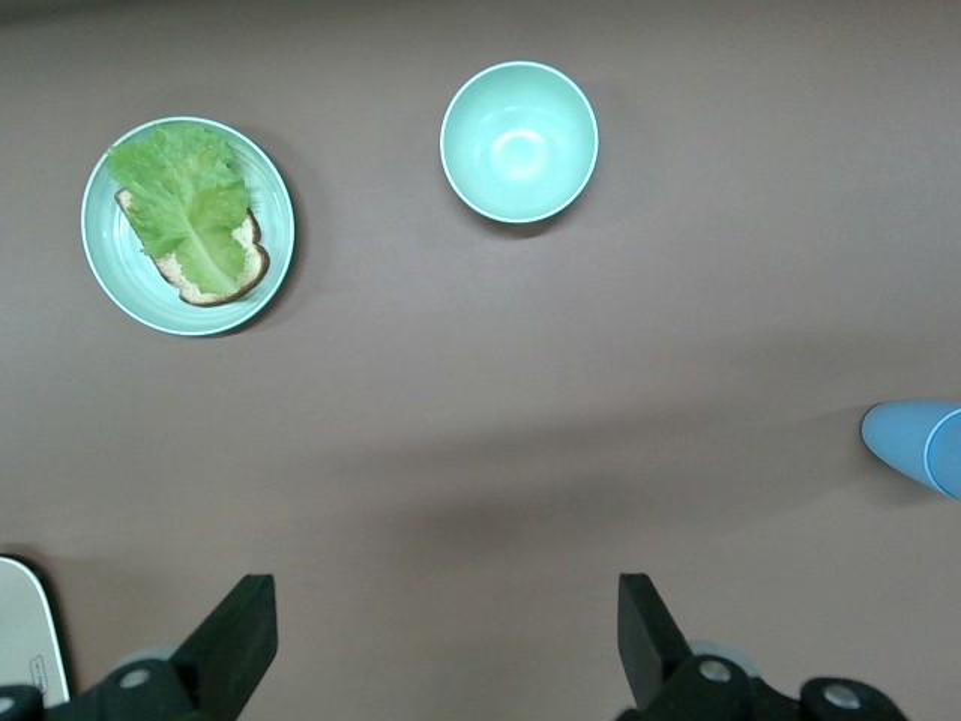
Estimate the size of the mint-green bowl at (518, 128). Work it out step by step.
True span ≈ 13.3 cm
Edges: (519, 62), (519, 223)
Span in pixels = 223 - 62 = 161 px
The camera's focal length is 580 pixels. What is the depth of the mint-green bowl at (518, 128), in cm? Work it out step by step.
Depth = focal length * true span / span in pixels = 580 * 13.3 / 161 = 47.9 cm
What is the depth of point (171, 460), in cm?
57.8
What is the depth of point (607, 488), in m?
0.571
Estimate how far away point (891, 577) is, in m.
0.574
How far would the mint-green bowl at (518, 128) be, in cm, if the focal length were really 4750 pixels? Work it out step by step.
Depth = focal length * true span / span in pixels = 4750 * 13.3 / 161 = 392.4 cm
